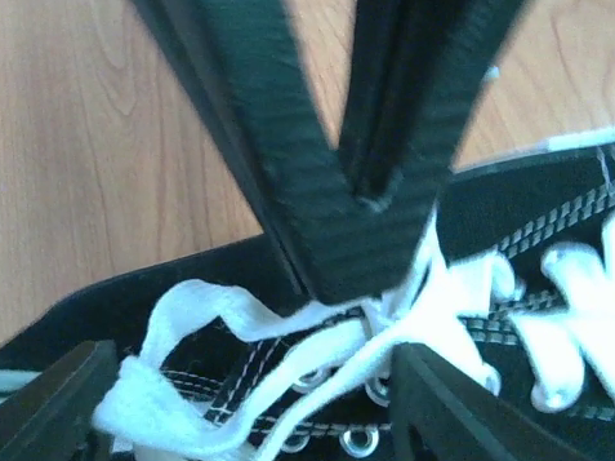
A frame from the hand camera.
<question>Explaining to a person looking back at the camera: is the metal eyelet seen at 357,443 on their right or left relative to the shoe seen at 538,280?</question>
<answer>Right</answer>
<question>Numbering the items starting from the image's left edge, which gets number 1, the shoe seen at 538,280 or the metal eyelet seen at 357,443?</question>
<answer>The metal eyelet</answer>
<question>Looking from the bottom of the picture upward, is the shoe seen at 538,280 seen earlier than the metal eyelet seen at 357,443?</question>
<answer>No</answer>
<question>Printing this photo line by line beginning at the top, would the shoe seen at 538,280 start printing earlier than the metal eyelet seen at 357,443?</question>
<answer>Yes</answer>
